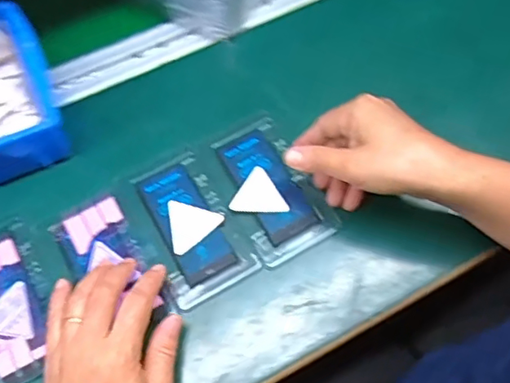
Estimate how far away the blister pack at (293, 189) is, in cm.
47.3
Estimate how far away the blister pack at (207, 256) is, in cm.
45.8
